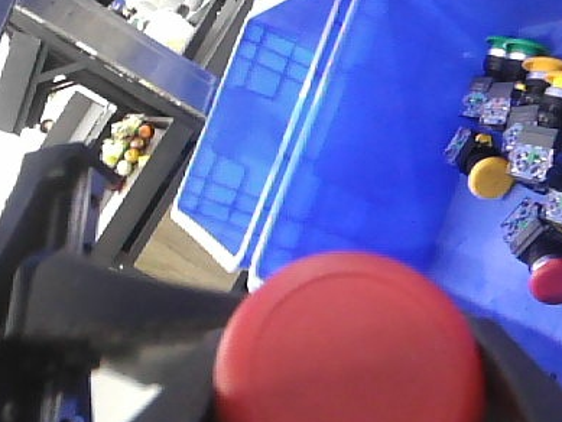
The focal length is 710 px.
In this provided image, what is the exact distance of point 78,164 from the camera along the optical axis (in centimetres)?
20.2

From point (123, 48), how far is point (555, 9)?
2.212 feet

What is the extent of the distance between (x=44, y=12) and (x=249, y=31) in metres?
0.29

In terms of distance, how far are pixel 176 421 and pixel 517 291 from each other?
48.4 cm

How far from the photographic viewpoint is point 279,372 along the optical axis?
91 millimetres

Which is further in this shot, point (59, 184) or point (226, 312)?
point (59, 184)

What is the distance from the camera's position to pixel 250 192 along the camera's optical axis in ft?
3.49

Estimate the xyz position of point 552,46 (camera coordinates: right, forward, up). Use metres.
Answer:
(0.227, 0.575, 0.137)

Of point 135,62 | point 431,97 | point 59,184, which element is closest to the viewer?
point 59,184

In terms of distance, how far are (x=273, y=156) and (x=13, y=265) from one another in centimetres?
88.6

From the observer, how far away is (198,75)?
108.1 centimetres

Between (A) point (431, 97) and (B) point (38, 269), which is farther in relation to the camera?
(A) point (431, 97)

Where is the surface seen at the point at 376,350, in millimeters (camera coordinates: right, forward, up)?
(12, 92, -18)

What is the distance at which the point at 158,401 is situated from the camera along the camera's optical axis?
0.300 ft

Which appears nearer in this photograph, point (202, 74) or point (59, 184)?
point (59, 184)

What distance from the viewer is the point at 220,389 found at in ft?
0.30

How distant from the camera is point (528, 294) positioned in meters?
0.52

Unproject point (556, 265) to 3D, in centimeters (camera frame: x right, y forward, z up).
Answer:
(18.5, 46.8, -3.7)

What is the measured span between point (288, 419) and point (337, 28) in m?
0.60

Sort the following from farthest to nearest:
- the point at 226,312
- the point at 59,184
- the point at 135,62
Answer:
the point at 135,62 → the point at 59,184 → the point at 226,312

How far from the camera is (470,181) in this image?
57.8 cm

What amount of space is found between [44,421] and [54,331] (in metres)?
0.02

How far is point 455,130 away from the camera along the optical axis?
64.7 centimetres
